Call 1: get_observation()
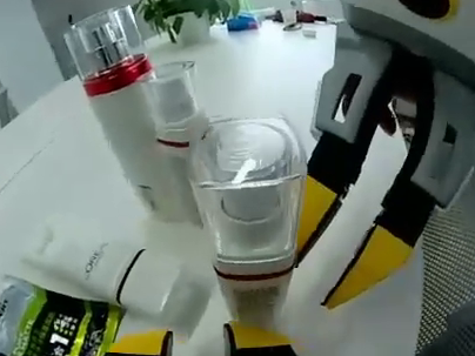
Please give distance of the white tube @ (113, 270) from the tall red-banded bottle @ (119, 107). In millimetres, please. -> 104
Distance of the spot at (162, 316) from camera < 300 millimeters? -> yep
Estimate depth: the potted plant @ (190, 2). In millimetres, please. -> 690
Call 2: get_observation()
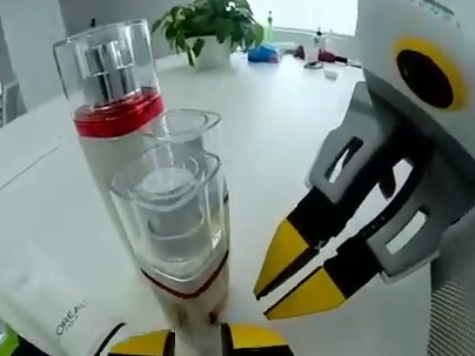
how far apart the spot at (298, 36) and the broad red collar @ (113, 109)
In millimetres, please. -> 2305
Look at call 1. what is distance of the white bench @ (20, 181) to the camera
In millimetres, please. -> 297
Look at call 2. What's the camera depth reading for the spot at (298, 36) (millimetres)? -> 1939
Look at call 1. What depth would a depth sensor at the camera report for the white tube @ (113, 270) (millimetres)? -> 138
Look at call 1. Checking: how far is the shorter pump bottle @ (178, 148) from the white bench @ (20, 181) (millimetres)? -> 353
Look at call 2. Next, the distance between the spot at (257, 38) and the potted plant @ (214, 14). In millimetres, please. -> 237
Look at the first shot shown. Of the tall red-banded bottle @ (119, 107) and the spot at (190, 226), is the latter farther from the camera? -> yep
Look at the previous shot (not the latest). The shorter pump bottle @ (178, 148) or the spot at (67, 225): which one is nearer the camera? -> shorter pump bottle @ (178, 148)
